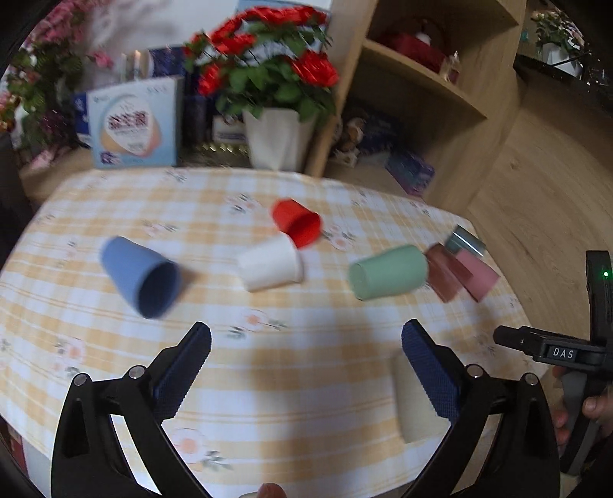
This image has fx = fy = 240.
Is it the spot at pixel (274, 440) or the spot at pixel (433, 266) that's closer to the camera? The spot at pixel (274, 440).
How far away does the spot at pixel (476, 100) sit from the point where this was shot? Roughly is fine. 435 millimeters.
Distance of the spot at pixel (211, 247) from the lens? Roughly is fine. 326 millimeters.
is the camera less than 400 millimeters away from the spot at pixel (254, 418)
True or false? True.
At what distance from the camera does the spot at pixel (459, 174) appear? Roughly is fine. 554 millimeters.
